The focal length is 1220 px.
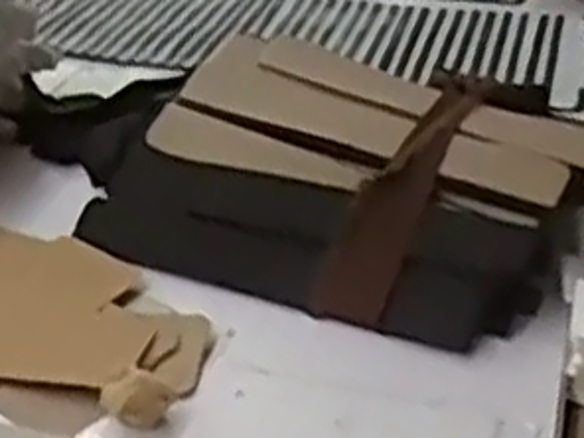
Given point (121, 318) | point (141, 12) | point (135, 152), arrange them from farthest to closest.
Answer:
point (141, 12) > point (135, 152) > point (121, 318)

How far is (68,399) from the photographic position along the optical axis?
0.623 meters

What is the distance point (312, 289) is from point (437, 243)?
76 mm

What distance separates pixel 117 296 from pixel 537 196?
254 millimetres

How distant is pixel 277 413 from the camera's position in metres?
0.647

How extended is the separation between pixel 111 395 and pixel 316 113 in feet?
0.844

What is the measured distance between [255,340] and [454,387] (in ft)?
0.377

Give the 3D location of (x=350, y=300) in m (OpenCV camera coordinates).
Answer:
(0.033, 0.047, 0.709)

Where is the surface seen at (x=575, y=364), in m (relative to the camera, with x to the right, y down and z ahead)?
(0.148, 0.076, 0.667)

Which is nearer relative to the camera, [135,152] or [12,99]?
[135,152]

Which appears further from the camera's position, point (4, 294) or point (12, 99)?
point (12, 99)

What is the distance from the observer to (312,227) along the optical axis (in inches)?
29.25

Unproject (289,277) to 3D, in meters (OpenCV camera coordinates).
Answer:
(-0.002, 0.035, 0.733)

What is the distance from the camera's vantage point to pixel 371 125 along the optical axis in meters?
0.778

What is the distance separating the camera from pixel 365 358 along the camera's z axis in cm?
68.1

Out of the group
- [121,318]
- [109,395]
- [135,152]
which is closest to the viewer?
[109,395]

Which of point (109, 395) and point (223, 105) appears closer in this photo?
point (109, 395)

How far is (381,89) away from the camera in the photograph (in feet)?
2.621

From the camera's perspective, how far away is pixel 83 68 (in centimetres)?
107.5

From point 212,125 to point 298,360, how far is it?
18.5 cm

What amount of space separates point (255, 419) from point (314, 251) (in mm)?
130

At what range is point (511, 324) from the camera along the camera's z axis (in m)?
0.722

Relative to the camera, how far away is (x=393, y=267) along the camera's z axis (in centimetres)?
71.5
